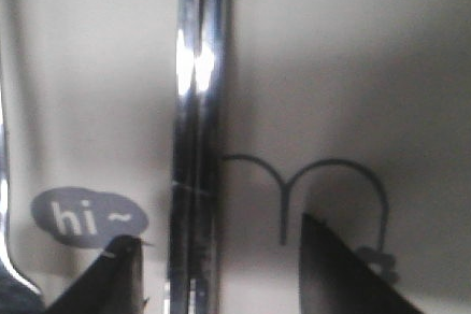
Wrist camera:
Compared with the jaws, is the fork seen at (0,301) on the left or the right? left
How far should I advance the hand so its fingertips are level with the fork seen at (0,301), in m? 0.012 m
